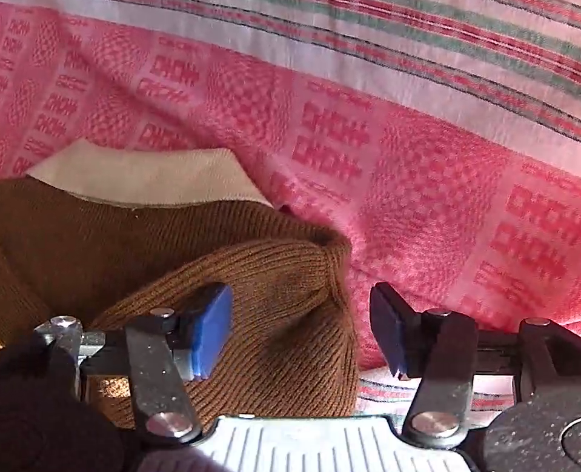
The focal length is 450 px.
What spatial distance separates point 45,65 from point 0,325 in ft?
0.693

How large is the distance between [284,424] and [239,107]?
205mm

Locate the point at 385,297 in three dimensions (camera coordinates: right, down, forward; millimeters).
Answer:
(26, 17, 123)

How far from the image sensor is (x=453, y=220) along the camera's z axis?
0.194 m

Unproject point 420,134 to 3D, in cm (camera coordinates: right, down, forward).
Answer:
(5.6, -4.3, 18.8)

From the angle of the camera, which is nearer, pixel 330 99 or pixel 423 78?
pixel 423 78

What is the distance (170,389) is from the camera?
2.71 inches

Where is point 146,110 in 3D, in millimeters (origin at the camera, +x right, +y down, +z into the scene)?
(-89, -76, 263)

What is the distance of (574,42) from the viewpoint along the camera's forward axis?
12.7cm

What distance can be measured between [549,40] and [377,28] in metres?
0.073

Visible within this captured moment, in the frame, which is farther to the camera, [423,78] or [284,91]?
[284,91]

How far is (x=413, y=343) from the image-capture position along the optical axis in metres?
0.100

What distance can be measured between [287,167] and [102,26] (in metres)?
0.176

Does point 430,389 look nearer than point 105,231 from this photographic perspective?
Yes

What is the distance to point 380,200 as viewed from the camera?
210 millimetres

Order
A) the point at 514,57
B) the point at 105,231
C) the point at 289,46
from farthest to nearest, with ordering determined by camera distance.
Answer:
the point at 105,231
the point at 289,46
the point at 514,57

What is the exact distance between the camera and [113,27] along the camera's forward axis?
266 millimetres

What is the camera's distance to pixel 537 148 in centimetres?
15.6

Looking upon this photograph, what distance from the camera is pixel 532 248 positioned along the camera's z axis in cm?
17.2

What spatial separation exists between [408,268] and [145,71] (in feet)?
0.631

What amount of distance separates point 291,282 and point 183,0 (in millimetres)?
175

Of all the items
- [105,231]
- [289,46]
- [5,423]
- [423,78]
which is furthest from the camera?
[105,231]

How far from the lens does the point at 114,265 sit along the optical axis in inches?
8.87
